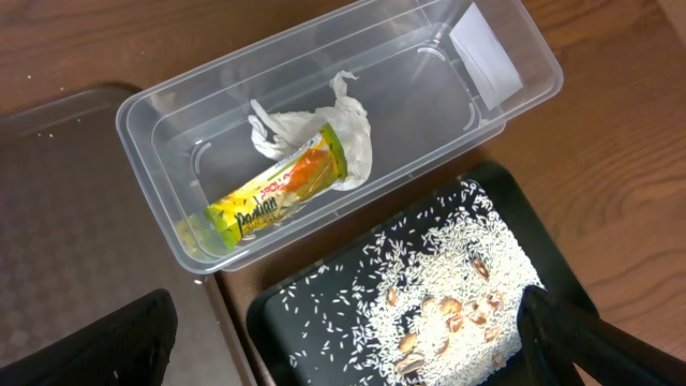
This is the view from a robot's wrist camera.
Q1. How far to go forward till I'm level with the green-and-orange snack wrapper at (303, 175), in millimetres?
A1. I'd say 208 mm.

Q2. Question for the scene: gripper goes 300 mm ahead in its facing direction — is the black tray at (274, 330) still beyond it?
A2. No

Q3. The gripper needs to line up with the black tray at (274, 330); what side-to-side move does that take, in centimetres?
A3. For the black tray at (274, 330): 6.0 cm left.

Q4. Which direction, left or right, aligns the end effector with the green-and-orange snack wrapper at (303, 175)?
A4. Should be left.

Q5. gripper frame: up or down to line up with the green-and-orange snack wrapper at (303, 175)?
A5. The gripper should go down.

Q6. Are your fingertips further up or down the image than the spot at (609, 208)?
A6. The fingertips are further down in the image.

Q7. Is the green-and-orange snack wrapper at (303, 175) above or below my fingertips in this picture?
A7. The green-and-orange snack wrapper at (303, 175) appears above the fingertips in the picture.

